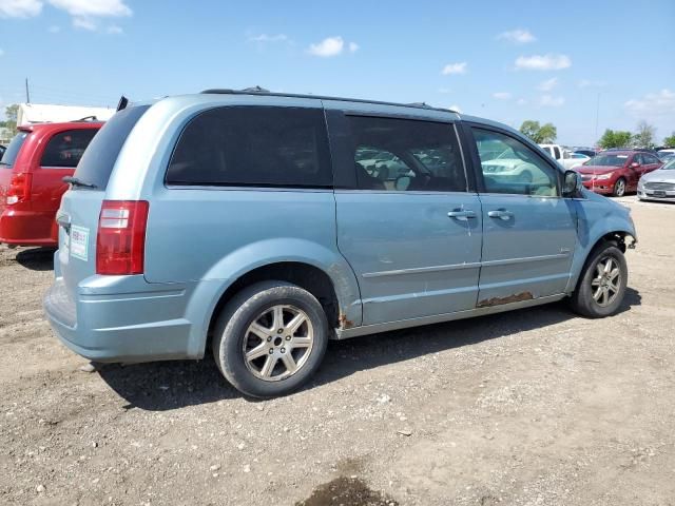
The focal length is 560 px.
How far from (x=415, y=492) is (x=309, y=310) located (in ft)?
4.33

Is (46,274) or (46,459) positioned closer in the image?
(46,459)

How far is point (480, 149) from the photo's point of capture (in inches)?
175

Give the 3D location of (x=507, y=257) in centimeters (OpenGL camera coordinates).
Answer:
(135, -4, -443)

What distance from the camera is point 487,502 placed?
2.59m

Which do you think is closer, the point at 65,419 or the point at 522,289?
the point at 65,419

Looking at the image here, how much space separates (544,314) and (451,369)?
1808mm

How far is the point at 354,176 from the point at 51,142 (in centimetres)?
475

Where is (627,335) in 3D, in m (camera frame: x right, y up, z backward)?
(2.52, -0.72, -4.86)

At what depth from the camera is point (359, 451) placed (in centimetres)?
300

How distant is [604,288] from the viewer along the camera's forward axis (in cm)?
529

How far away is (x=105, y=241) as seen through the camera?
2996 millimetres

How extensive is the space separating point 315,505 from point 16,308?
4.12 m

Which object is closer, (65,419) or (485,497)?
(485,497)

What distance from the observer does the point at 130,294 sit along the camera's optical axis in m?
3.01

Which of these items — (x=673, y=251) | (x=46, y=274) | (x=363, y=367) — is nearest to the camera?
(x=363, y=367)

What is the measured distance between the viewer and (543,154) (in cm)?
483

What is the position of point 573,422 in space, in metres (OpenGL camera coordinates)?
(1.41, -1.01, -3.34)

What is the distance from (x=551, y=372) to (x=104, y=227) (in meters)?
3.15

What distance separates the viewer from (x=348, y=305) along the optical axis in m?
3.74

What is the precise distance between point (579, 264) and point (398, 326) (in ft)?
6.68

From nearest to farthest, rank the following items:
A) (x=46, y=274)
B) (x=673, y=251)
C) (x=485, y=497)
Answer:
(x=485, y=497) → (x=46, y=274) → (x=673, y=251)

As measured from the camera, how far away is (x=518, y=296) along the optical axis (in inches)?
183
